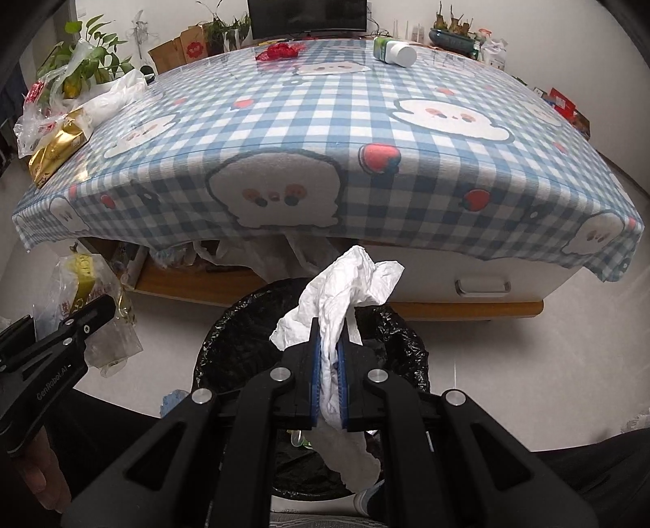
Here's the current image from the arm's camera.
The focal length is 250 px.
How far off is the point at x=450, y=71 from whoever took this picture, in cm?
29.5 centimeters.

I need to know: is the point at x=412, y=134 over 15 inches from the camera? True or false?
False.

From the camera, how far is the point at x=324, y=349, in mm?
98 millimeters.

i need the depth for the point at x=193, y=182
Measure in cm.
16.8 centimeters.

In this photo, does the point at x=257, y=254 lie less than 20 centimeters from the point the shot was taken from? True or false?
False.

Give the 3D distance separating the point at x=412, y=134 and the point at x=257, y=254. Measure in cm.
27.5 centimeters.

